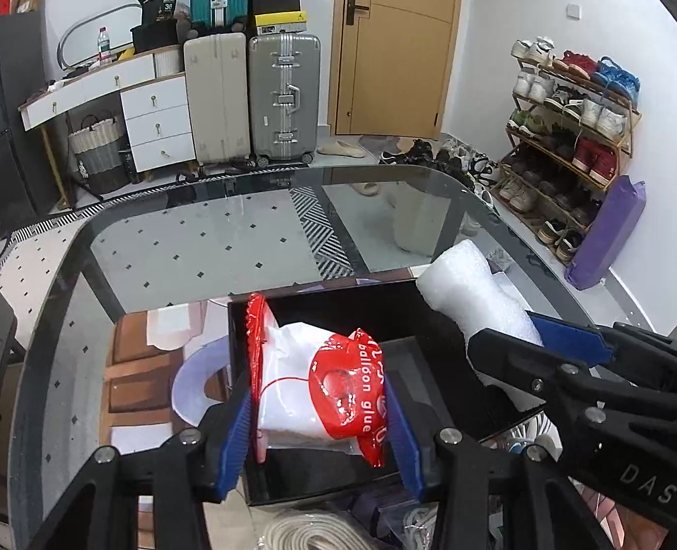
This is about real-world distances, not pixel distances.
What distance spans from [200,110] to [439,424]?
1.60m

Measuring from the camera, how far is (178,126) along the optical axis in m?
1.24

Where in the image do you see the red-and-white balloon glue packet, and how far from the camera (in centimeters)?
(322,395), 10.1 centimeters

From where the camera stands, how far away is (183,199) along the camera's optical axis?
0.46m

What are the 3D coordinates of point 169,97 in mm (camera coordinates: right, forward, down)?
(-798, 1121, -892)

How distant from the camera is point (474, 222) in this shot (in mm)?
500

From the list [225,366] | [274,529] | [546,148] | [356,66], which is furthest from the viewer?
[356,66]

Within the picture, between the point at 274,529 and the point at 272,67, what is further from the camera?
the point at 272,67

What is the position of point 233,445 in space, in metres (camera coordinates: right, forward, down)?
(-0.029, 0.072, 0.048)

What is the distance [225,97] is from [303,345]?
1533 millimetres

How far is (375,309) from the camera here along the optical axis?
0.21 m

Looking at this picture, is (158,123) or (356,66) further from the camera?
(356,66)

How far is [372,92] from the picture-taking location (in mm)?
1863

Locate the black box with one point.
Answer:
(421,317)

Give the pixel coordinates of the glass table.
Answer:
(223,238)

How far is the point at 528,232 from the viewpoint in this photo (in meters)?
1.33

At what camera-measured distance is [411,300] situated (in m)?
0.22

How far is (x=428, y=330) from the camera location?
0.25 meters

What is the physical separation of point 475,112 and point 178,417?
239.4cm

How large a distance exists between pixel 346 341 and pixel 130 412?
192 mm
